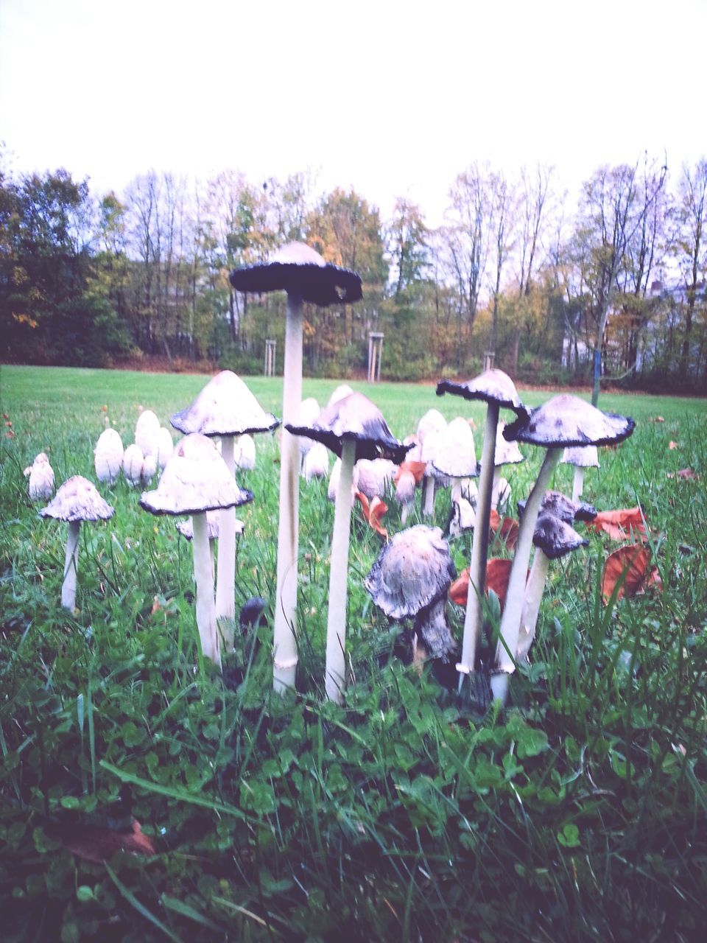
By my estimate, the mushroom stem at (289,507) is 12.8 in from the camera.
The distance from the camera to the mushroom cap at (300,276) comes out to 11.4 in.
Of the two, the red leaf at (107,842) and the mushroom at (317,292), the one nearest the camera is the red leaf.
The depth at the white mushroom cap at (194,481) is 11.7 in.
The straight-line distance between the mushroom cap at (300,276) and the mushroom at (317,292) is 1.6 in.
